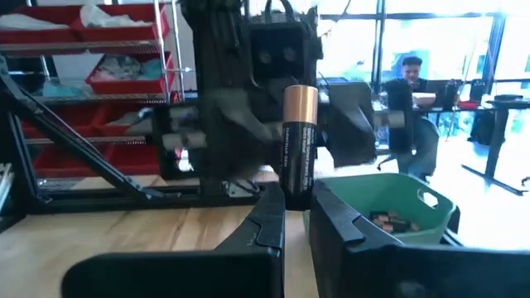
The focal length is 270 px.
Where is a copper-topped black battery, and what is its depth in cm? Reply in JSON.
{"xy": [301, 95], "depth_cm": 10.4}
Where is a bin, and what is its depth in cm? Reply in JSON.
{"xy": [378, 191], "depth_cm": 48.0}
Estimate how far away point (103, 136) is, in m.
2.04
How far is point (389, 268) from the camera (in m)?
0.04
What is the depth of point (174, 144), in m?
0.18
